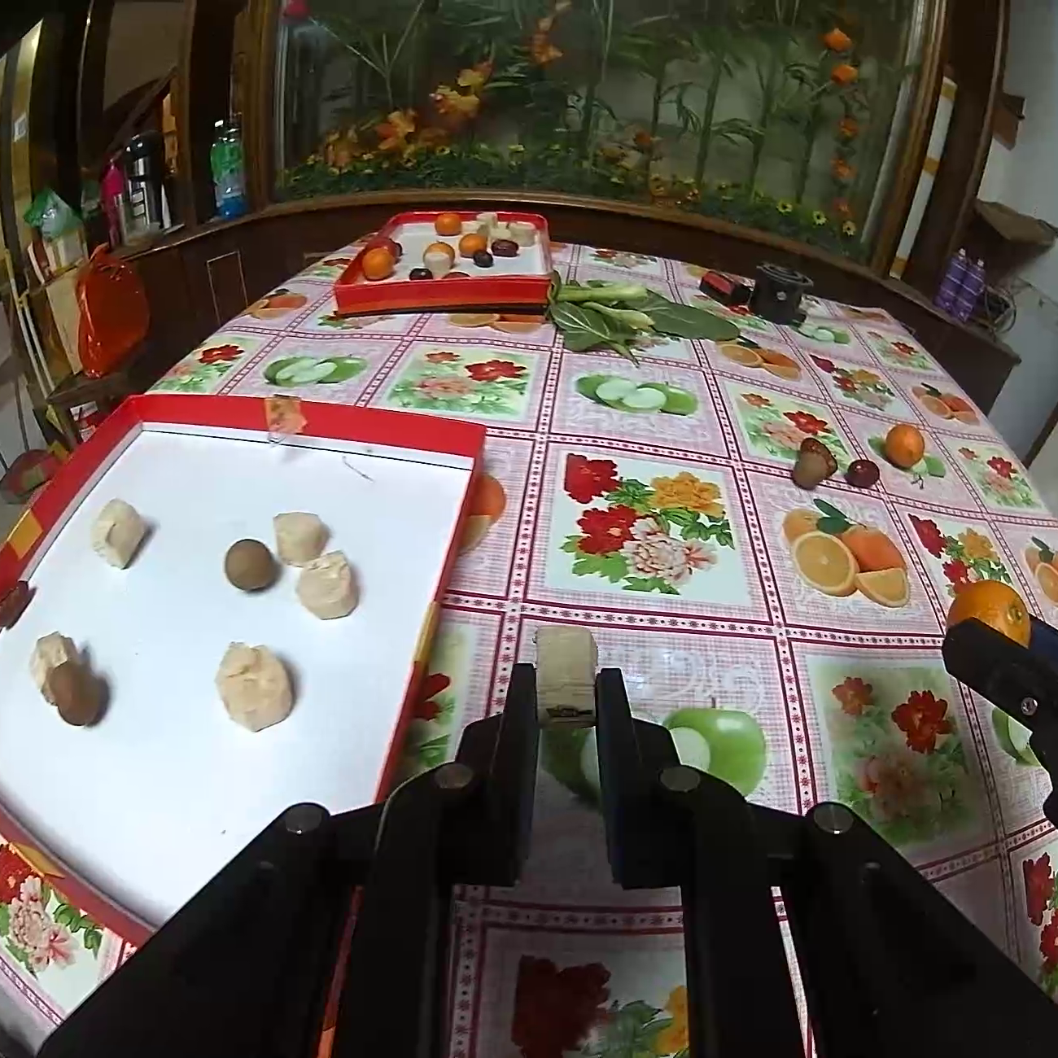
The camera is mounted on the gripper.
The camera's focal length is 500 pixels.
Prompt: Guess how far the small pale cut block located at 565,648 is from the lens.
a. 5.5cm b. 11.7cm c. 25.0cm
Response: b.

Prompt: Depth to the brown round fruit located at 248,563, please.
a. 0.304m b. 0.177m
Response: b.

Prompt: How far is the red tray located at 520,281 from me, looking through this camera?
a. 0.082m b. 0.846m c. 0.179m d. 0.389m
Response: d.

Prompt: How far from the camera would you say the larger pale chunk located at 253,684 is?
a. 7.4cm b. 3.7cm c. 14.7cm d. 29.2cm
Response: c.

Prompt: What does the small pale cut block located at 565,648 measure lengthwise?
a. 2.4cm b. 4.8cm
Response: a.

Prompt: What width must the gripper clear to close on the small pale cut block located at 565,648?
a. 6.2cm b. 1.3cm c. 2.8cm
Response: b.

